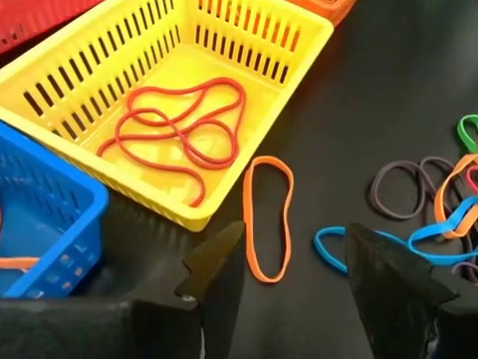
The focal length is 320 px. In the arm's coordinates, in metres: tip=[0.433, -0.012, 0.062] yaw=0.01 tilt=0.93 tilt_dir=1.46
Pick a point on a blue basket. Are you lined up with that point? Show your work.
Blue basket: pixel (53, 198)
Spot straight below the gripper: (263, 291)
Error right in the picture ≈ -0.100 m
Error up in the picture ≈ 0.027 m
Picture right, in the arm's axes = (cos(yaw), sin(yaw)) = (cos(0.01), sin(0.01)) = (1.000, 0.010)
Picture up, in the arm's axes = (-sin(yaw), cos(yaw)) = (-0.010, 1.000)
Move = error right × picture right + error up × picture up = -0.100 × (1.000, 0.010) + 0.027 × (-0.010, 1.000) = (-0.100, 0.026) m
Goal = tip + move = (0.433, -0.012) + (-0.100, 0.026) = (0.333, 0.014) m
Length of the move = √((-0.100)² + 0.026²) = 0.103 m
Lined up (within 0.02 m)? 0.103 ≥ 0.02, so no
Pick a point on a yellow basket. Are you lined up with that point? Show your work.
Yellow basket: pixel (169, 44)
Spot straight below the gripper: (263, 291)
Error right in the picture ≈ -0.070 m
Error up in the picture ≈ 0.162 m
Picture right, in the arm's axes = (cos(yaw), sin(yaw)) = (cos(0.01), sin(0.01)) = (1.000, 0.010)
Picture up, in the arm's axes = (-sin(yaw), cos(yaw)) = (-0.010, 1.000)
Move = error right × picture right + error up × picture up = -0.070 × (1.000, 0.010) + 0.162 × (-0.010, 1.000) = (-0.072, 0.161) m
Goal = tip + move = (0.433, -0.012) + (-0.072, 0.161) = (0.361, 0.149) m
Length of the move = √((-0.072)² + 0.161²) = 0.176 m
Lined up (within 0.02 m)? 0.176 ≥ 0.02, so no
